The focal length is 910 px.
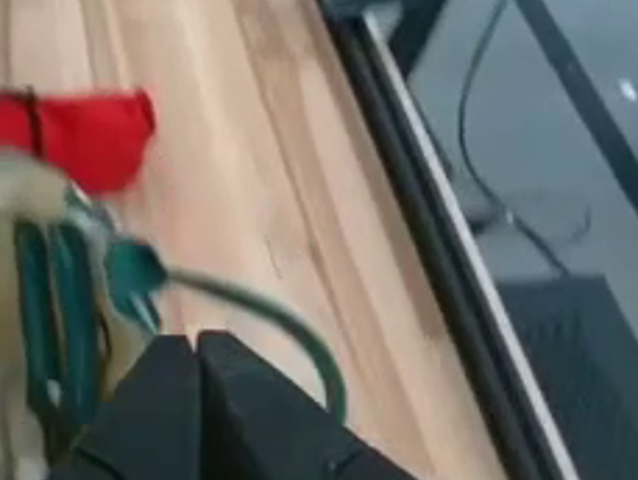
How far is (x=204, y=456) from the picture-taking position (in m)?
0.081

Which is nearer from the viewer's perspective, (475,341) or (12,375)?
(12,375)

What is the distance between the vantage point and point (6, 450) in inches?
16.73

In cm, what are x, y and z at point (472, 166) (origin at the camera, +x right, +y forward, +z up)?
(28.6, 188.0, 14.6)

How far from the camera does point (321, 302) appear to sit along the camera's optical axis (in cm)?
54.1

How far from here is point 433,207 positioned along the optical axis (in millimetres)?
590

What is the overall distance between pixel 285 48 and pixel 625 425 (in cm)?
39.2

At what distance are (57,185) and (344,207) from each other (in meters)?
0.256

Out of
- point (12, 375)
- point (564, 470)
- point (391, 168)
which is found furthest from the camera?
point (391, 168)

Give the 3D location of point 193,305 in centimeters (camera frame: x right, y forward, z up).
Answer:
(-7.2, 51.1, -3.7)

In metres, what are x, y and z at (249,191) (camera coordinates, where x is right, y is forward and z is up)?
(-0.045, 0.571, 0.031)

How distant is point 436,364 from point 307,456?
0.475 metres

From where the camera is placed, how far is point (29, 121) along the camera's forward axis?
0.487m

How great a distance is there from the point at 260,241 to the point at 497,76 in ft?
5.245

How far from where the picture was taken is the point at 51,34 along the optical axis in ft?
1.950

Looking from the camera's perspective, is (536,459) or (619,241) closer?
(536,459)

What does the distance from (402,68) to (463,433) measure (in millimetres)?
311

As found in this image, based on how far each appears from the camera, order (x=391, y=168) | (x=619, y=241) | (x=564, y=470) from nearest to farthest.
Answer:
(x=564, y=470) → (x=391, y=168) → (x=619, y=241)

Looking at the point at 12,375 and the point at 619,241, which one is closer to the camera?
the point at 12,375

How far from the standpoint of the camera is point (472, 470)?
51.1 centimetres

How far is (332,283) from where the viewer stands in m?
0.551

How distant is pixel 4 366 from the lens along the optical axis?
0.446 metres

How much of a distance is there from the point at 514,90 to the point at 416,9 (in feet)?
4.581
